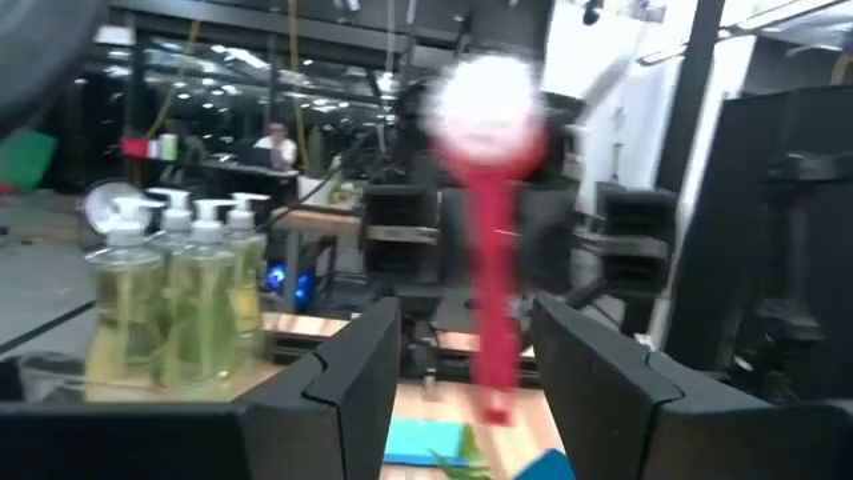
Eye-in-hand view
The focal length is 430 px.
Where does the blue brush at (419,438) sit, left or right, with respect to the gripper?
Left.

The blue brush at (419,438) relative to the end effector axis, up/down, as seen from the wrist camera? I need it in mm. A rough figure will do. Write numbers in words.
Three hundred twenty-two millimetres down.

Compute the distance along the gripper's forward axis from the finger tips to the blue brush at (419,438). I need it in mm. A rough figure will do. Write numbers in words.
Two hundred ninety-two millimetres.

